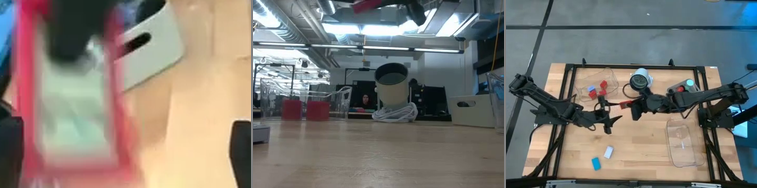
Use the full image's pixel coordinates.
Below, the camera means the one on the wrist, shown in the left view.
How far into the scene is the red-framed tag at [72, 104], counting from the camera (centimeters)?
It's 12.8 cm away.
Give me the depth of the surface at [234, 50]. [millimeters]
Close to 496 mm.
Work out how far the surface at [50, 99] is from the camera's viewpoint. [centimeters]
12.7 cm.
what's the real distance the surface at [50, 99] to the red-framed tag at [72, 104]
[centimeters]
That's roughly 0.7 cm.
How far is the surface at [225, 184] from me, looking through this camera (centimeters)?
Around 38.7 cm.
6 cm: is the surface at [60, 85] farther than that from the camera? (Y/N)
Y
